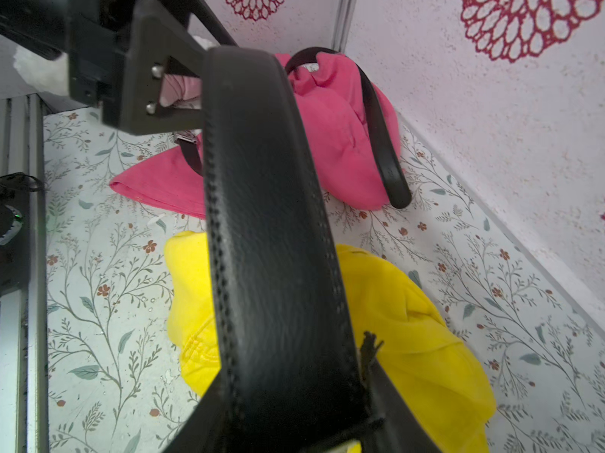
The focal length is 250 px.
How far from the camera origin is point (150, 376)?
313 mm

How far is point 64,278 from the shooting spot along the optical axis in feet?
1.169

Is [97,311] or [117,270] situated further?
[117,270]

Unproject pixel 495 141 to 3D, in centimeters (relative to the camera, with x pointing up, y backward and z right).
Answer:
(15.0, -47.7, 36.6)

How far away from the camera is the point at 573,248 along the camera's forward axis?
42.9cm

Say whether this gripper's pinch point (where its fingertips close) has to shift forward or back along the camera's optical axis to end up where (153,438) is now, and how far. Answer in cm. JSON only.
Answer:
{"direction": "forward", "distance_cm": 19.1}

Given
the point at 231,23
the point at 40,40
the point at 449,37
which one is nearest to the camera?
the point at 40,40

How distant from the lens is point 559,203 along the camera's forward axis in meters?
0.426

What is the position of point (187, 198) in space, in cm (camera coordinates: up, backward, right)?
(4.5, -42.9, -19.5)

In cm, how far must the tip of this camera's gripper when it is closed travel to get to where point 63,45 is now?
20.2

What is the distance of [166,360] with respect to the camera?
32.2 centimetres

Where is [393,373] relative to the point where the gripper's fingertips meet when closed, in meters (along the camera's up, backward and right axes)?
(-0.103, -0.189, 0.100)

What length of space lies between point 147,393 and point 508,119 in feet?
2.219

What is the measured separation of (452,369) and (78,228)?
0.544 meters

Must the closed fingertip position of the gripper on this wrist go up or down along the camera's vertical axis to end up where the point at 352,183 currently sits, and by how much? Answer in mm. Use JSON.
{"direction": "up", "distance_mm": 118}

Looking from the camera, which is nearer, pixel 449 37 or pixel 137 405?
pixel 137 405

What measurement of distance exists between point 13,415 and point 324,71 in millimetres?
689

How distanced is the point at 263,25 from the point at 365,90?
1.038ft

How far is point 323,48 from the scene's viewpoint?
0.576m

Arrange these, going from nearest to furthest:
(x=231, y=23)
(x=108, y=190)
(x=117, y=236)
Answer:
(x=117, y=236)
(x=108, y=190)
(x=231, y=23)

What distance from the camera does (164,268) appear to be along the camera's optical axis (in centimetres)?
37.6

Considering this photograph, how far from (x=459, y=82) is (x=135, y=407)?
2.344 feet

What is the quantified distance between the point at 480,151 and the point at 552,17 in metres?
0.203

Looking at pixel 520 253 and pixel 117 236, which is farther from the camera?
pixel 520 253

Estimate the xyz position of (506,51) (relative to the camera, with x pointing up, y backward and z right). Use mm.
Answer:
(273, -418, 341)

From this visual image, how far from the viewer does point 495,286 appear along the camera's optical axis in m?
0.417

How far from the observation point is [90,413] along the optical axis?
0.292 m
